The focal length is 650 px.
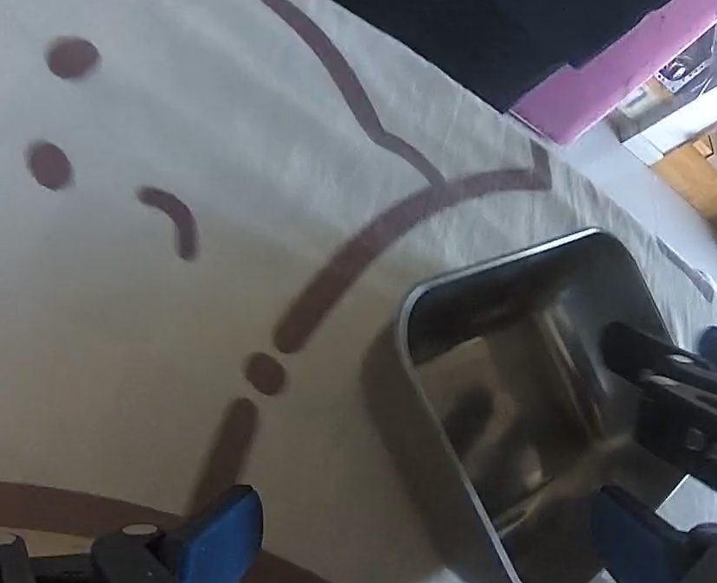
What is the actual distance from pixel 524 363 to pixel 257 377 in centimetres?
11.4

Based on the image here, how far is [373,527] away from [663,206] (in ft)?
7.157

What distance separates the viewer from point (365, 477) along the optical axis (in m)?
0.202

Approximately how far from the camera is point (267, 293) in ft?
0.691

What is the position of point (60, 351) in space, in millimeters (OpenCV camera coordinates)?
(-84, 15, 168)

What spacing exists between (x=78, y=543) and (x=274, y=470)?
0.063 m

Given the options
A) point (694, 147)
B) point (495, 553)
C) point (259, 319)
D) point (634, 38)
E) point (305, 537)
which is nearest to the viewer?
point (495, 553)

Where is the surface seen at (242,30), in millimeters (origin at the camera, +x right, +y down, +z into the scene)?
(-50, -108, 250)

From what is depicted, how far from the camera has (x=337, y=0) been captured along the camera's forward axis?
76.6 centimetres

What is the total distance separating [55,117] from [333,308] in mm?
116

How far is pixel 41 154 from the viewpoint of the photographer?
0.608 feet

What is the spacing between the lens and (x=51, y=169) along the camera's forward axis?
7.31 inches

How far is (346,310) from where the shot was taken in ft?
0.738

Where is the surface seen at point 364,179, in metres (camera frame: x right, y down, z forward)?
(0.002, -0.044, 0.253)

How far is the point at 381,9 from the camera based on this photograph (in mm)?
758

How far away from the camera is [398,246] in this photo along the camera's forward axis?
24.9 centimetres

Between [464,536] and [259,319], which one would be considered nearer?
[464,536]

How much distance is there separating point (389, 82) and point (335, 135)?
0.051m

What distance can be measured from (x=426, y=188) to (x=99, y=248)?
0.140 m

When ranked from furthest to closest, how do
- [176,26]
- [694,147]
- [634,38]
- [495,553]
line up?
[694,147] > [634,38] > [176,26] > [495,553]

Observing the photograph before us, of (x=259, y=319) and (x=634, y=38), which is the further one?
(x=634, y=38)

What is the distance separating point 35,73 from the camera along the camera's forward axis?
0.194 meters

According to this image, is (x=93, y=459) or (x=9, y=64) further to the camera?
(x=9, y=64)
